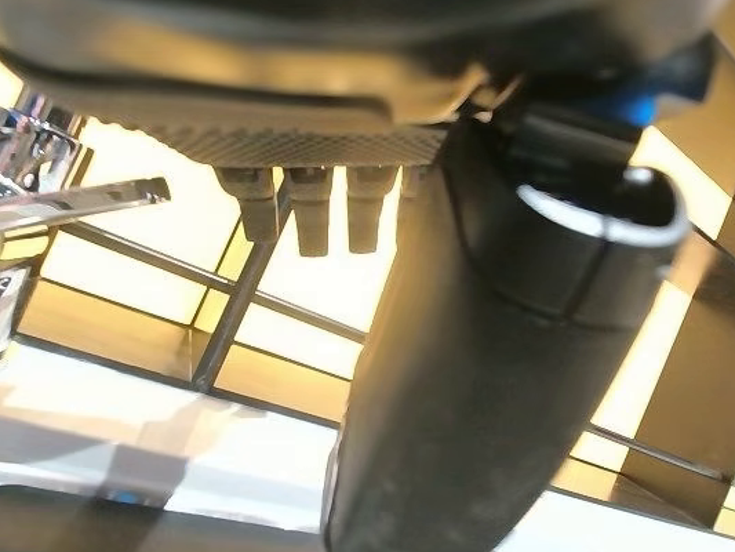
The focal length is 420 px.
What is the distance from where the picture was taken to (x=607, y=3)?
0.044m

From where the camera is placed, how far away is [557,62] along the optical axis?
0.049m

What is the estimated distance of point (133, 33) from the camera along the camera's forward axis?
46mm

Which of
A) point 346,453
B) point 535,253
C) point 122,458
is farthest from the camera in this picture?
point 122,458

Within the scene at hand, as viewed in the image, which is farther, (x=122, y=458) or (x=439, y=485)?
(x=122, y=458)

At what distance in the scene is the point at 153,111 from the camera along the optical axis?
0.060 metres

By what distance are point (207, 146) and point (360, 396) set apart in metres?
0.049

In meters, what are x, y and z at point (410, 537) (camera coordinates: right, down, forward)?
(0.006, 0.038, 0.062)

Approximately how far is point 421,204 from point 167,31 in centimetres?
3.5

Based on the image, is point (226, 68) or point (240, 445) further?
point (240, 445)

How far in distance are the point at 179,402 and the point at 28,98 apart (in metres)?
0.151

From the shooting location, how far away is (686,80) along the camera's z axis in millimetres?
53

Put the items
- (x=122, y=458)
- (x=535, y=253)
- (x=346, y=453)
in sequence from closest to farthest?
(x=535, y=253) < (x=346, y=453) < (x=122, y=458)

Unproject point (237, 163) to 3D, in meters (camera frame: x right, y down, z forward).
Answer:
(-0.024, -0.021, 0.080)

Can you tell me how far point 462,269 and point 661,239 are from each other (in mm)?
21

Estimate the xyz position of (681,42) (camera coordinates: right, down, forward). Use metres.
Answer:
(0.035, -0.026, 0.049)

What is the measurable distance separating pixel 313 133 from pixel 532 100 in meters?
0.032

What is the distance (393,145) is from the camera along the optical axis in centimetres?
7.4

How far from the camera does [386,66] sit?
0.050 m

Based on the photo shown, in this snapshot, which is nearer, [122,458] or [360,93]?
[360,93]

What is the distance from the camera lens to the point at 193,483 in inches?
7.16

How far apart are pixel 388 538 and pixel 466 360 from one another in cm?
3.3

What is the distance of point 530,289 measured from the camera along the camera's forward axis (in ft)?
0.151
